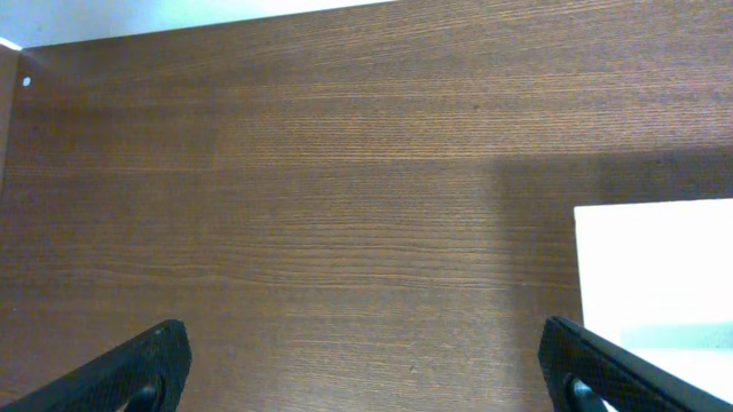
Q1. Please estimate how far the point at 389,37 lies from the point at 73,160.
A. 75.0cm
B. 35.1cm
C. 160.1cm
D. 341.8cm
A1. B. 35.1cm

Q2. Please estimate how far the point at 648,220 lies from the point at 521,251.
A. 8.6cm
B. 18.8cm
C. 27.7cm
D. 12.7cm
A2. A. 8.6cm

Q3. Please estimate how far the point at 609,169 lies from the point at 514,38.
A. 7.4cm
B. 4.2cm
C. 13.3cm
A3. C. 13.3cm

Q4. How much distance separates the camera from the point at 609,169?
A. 41.5cm
B. 28.4cm
A4. B. 28.4cm

Q5. Which is farther from the spot the photo was taken from, the point at 73,160 or the point at 521,251?
A. the point at 73,160
B. the point at 521,251
A5. A. the point at 73,160

Q6. Which of the point at 514,38 or the point at 648,220 is the shorter distance from the camera?
A. the point at 514,38
B. the point at 648,220
A6. B. the point at 648,220

